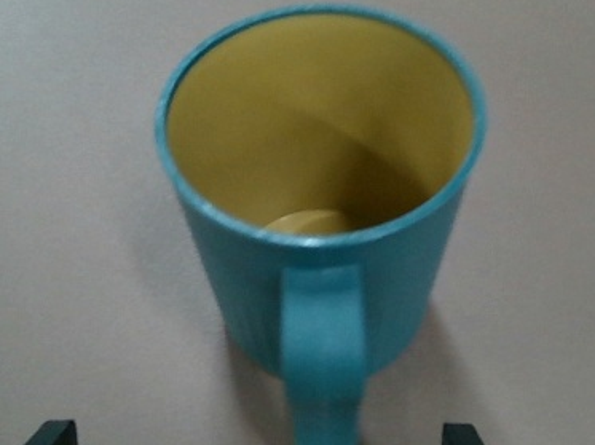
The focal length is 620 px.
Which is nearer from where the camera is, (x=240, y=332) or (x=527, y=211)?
(x=240, y=332)

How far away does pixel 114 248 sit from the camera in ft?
0.82

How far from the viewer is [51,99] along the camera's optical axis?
30.5cm

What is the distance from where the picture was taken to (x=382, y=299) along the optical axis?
6.32 inches

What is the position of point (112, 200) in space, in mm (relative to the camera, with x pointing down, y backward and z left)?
(-10, -265, 79)

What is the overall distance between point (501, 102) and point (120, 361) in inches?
8.01

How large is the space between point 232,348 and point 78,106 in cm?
15.3

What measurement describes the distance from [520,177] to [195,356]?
0.15 metres

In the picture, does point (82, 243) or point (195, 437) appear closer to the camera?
point (195, 437)

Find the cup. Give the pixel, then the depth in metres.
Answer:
(319, 195), 0.246 metres

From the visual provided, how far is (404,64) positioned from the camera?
18.3 centimetres

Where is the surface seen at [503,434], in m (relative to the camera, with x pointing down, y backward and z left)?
(0.069, -0.200, -0.067)

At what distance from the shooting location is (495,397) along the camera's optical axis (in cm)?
20.8

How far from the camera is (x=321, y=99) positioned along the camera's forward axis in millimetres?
205

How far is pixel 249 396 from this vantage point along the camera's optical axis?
0.696 feet

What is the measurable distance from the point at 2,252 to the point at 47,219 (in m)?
0.02

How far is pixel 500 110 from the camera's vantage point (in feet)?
0.94
